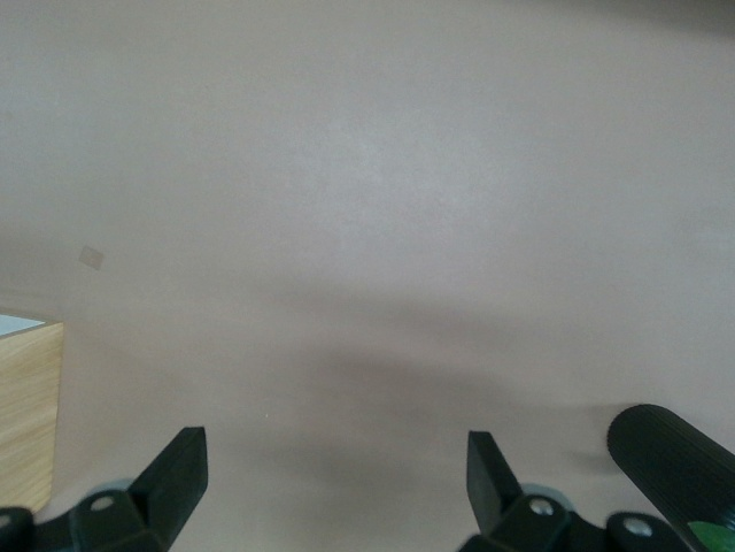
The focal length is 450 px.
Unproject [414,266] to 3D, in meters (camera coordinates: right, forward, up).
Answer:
(0.053, 0.539, 0.014)

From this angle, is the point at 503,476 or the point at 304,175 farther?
the point at 304,175

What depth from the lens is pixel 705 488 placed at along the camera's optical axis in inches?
15.56

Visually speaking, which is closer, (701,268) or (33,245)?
(701,268)

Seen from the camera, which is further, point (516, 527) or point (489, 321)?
point (489, 321)

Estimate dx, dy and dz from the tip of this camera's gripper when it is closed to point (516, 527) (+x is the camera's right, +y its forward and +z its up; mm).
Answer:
(44, -63, 3)

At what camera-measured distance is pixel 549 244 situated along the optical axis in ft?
1.730

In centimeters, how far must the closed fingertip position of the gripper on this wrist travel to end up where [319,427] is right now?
42.8

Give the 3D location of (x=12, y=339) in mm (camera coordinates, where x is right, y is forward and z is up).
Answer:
(-405, 498, -70)

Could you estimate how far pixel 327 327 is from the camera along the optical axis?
55.3cm

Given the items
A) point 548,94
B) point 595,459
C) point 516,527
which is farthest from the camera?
point 595,459

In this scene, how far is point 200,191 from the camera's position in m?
0.544

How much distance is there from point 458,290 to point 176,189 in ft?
1.208

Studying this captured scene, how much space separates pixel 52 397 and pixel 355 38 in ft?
1.950

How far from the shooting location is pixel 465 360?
1.798ft

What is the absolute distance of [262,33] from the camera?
1.708ft

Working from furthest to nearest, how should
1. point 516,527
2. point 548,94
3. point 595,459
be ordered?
point 595,459 → point 548,94 → point 516,527

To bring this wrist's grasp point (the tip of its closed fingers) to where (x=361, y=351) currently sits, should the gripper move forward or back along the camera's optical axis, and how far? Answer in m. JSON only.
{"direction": "forward", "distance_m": 0.390}

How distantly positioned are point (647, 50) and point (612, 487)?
52.4 centimetres

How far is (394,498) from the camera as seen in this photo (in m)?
0.573

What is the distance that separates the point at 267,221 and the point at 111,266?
0.210m

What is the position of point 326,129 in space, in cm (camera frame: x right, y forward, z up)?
(-5.2, 52.8, 17.6)

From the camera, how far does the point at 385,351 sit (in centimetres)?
55.2

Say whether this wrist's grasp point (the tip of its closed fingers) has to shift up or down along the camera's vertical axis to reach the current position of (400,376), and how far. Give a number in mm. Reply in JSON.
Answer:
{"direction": "down", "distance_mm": 63}

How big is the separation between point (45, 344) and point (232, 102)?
1.242 feet

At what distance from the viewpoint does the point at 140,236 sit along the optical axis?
0.555m

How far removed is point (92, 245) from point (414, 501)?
0.526 meters
